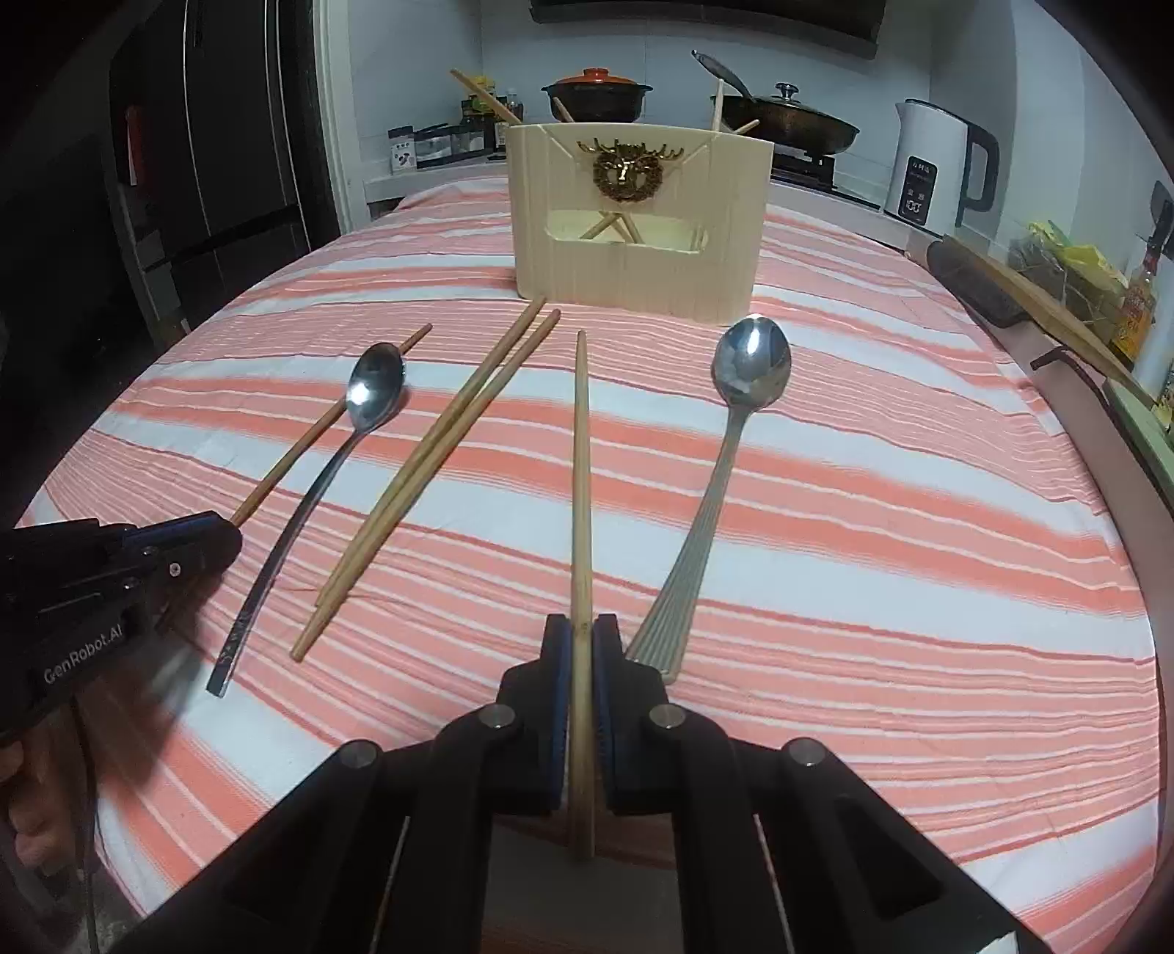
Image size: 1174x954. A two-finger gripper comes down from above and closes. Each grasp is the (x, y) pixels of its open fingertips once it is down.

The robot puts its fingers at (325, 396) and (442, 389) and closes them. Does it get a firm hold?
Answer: Yes

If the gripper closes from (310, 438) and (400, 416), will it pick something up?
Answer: No

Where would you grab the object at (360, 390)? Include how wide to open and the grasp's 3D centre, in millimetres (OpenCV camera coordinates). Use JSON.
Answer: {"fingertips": [[337, 397], [427, 389]], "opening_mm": 52, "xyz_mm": [-99, -56, 204]}

